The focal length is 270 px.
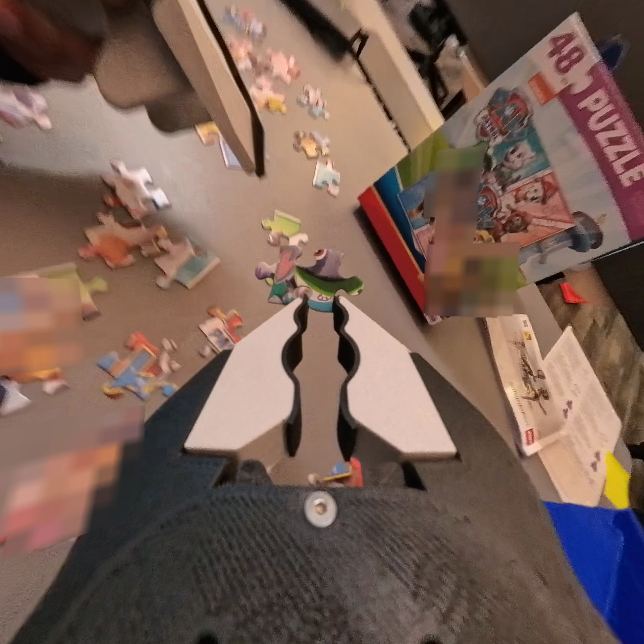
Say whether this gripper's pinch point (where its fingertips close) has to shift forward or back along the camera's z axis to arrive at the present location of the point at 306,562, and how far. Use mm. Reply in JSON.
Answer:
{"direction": "back", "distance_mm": 109}

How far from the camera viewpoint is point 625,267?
0.269 meters

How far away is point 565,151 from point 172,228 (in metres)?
0.338

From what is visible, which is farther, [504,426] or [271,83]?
[504,426]

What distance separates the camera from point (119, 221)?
0.211 m

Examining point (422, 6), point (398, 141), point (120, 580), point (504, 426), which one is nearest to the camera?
point (120, 580)

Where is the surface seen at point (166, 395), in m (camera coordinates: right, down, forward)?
(-0.112, 0.053, 0.195)

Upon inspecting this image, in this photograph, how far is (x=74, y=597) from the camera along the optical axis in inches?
1.69

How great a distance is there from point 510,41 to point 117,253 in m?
0.416

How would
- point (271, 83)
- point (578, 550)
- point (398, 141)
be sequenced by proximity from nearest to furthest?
point (578, 550), point (271, 83), point (398, 141)

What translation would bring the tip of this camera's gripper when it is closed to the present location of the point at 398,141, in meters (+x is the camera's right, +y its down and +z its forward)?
(0.123, -0.274, 0.279)

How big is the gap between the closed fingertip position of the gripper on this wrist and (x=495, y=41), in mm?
344

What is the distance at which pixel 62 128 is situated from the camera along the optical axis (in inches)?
8.26

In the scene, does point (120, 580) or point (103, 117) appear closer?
point (120, 580)

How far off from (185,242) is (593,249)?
35.3 cm

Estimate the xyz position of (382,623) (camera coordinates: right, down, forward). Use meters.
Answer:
(0.008, 0.042, 0.038)

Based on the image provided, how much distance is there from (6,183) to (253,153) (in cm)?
18.6

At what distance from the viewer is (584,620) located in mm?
41

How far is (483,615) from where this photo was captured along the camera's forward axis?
0.039 m

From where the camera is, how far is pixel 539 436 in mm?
379

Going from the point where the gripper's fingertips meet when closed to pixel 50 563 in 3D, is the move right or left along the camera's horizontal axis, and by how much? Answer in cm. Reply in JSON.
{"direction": "left", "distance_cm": 15.0}

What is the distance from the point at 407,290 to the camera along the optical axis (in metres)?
0.347

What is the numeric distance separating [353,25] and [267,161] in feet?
0.997

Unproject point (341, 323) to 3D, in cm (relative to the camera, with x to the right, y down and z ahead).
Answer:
(0.9, 0.1, 12.3)

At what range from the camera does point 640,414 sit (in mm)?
2366

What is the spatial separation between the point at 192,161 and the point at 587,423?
2.304 feet

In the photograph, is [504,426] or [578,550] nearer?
[578,550]
